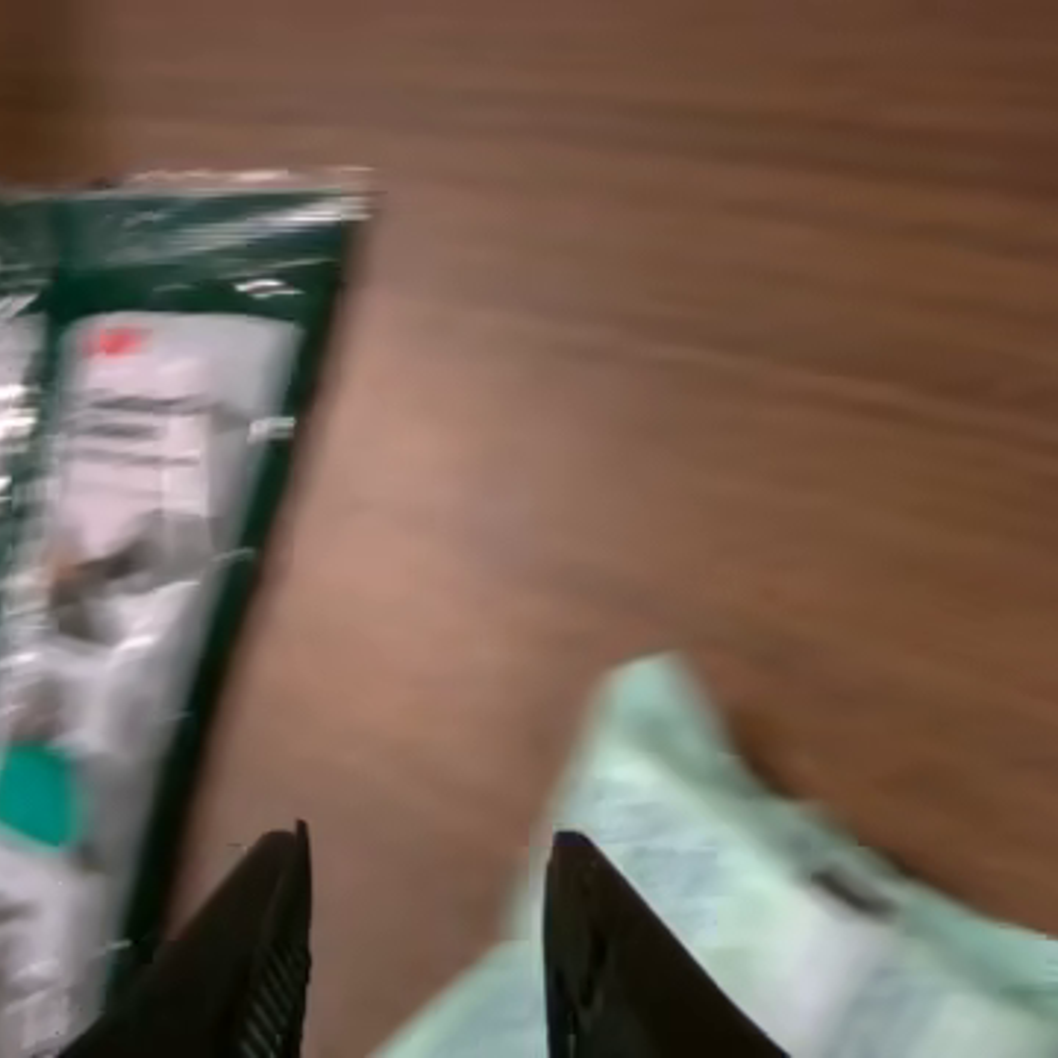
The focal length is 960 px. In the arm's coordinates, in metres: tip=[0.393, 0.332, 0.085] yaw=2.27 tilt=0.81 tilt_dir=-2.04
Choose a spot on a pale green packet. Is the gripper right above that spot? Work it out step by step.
Pale green packet: at (909, 980)
Going straight down, the gripper lands at: (617, 853)
Offset right in the picture ~ 0.047 m
Offset up in the picture ~ -0.017 m
Picture right, in the arm's axes = (cos(yaw), sin(yaw)) = (cos(2.27), sin(2.27)) = (-0.644, 0.765)
Picture up, in the arm's axes = (-sin(yaw), cos(yaw)) = (-0.765, -0.644)
Move = offset right * picture right + offset up * picture up = 0.047 * (-0.644, 0.765) + (-0.017) * (-0.765, -0.644) = (-0.017, 0.047) m
Goal = tip + move = (0.393, 0.332) + (-0.017, 0.047) = (0.376, 0.379) m
Length of the move = sqrt((-0.017)**2 + 0.047**2) = 0.050 m
Lined up (within 0.02 m)? 0.050 >= 0.02, so no
